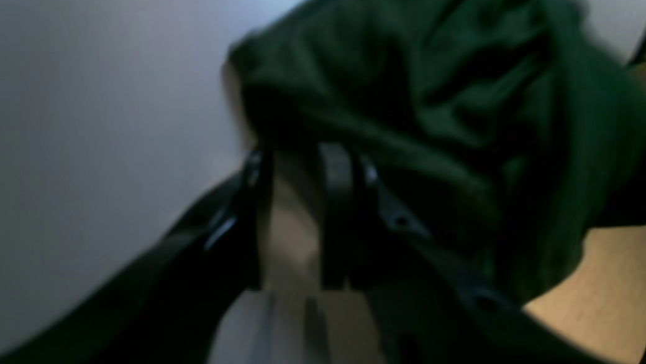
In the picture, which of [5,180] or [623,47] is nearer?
[5,180]

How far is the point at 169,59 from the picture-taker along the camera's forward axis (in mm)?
165

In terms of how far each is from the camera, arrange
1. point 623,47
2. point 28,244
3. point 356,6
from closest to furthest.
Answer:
point 28,244 < point 356,6 < point 623,47

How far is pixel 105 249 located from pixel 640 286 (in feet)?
5.666

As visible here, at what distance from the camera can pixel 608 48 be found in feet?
0.890

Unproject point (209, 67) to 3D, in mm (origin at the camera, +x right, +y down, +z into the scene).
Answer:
(-58, -58, 171)

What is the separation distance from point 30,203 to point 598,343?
1.579 m

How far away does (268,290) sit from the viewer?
16.6 centimetres

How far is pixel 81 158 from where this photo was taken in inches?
5.77

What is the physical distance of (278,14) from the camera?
186mm

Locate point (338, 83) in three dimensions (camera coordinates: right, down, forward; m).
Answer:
(0.007, -0.050, 0.175)

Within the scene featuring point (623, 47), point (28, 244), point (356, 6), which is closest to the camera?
point (28, 244)

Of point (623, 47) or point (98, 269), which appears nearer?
point (98, 269)

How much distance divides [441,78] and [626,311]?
153.9cm

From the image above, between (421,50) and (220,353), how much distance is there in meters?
0.193

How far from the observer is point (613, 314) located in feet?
3.958

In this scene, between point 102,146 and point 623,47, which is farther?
point 623,47

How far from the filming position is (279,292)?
0.549ft

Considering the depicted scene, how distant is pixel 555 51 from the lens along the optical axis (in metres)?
0.221

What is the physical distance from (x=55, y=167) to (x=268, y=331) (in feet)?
0.406

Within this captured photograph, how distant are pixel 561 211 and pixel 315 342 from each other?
157 mm

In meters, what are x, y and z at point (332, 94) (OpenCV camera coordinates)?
(0.004, -0.043, 0.170)

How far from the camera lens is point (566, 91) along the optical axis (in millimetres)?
212
